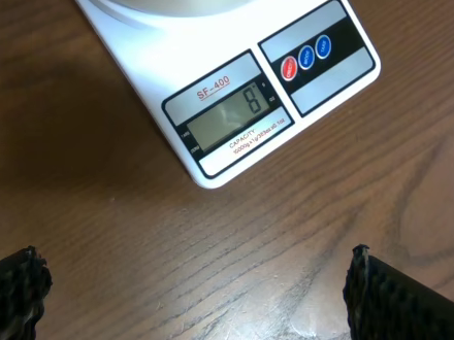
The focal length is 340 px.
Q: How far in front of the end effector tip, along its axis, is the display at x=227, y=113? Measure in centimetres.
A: 12.4 cm
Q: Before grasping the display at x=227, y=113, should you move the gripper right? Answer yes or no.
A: yes
